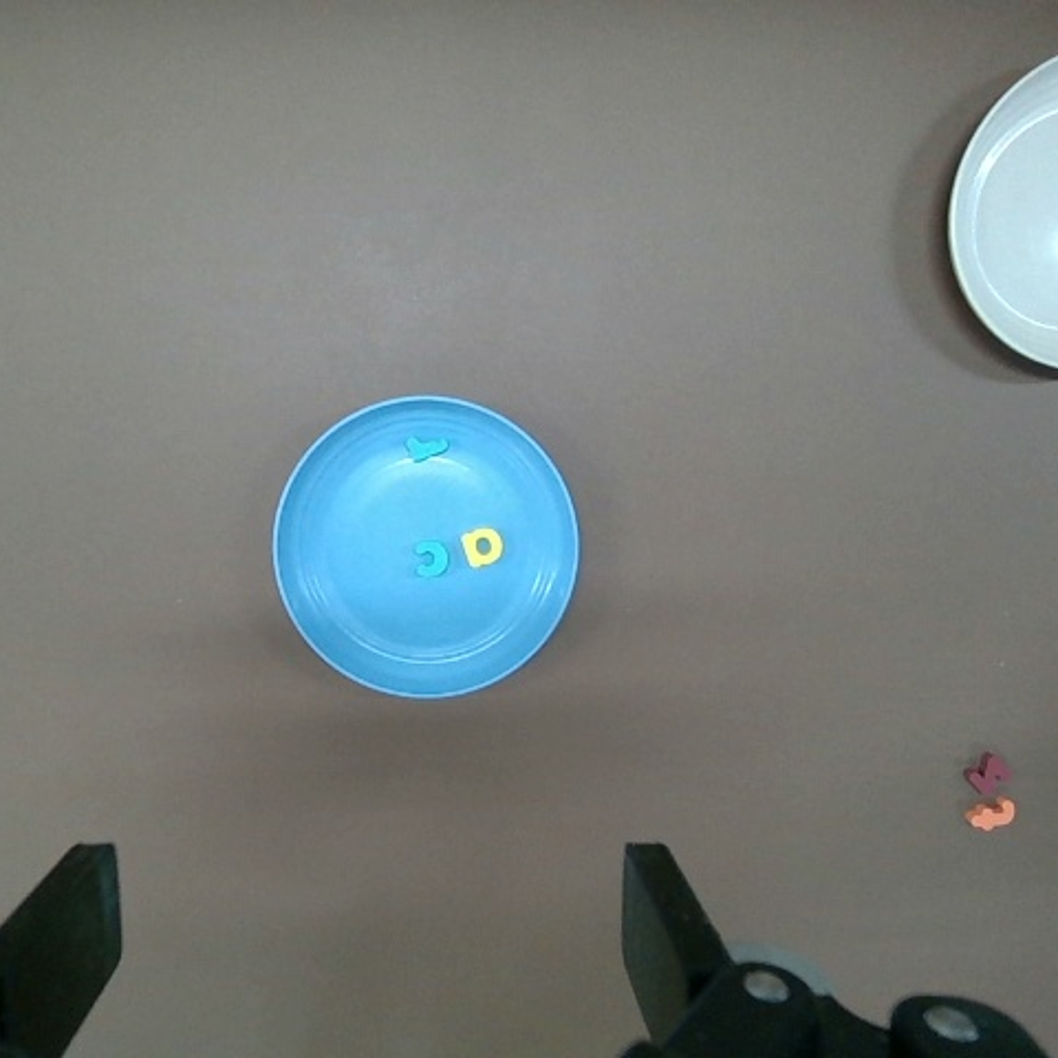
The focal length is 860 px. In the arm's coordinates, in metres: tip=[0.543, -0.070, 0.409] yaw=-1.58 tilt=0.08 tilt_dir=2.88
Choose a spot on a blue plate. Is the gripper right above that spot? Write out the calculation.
Blue plate: pixel (428, 523)
Going straight down, the gripper lands at: (424, 532)
Offset right in the image ≈ 0.003 m
Offset up in the image ≈ 0.006 m
Image right, in the arm's axes = (cos(yaw), sin(yaw)) = (cos(-1.58), sin(-1.58)) = (-0.009, -1.000)
Image up, in the arm's axes = (-sin(yaw), cos(yaw)) = (1.000, -0.009)
Move = offset right · image right + offset up · image up = 0.003 · (-0.009, -1.000) + 0.006 · (1.000, -0.009) = (0.006, -0.003) m
Target = tip + move = (0.543, -0.070) + (0.006, -0.003) = (0.549, -0.073) m
Length of the move = √(0.006² + (-0.003)²) = 0.007 m
Lined up (within 0.02 m)? 0.007 < 0.02, so yes
